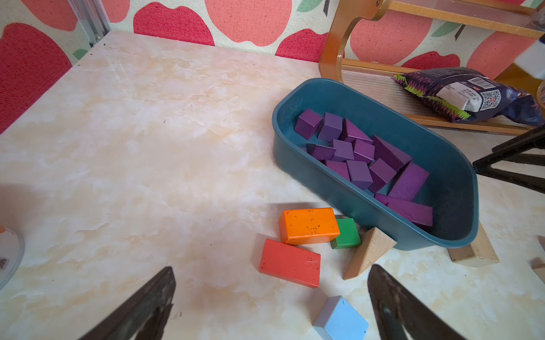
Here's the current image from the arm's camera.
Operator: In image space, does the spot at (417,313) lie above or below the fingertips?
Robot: below
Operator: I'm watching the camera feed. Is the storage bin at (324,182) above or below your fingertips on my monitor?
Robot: above
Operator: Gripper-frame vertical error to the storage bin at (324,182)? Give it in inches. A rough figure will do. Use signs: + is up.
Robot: -1
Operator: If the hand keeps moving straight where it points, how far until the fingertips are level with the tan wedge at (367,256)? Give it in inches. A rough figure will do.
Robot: 3
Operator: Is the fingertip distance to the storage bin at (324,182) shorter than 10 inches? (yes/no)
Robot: yes
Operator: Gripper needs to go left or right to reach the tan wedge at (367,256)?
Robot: right
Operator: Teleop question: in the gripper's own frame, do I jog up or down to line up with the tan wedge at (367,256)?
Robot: down
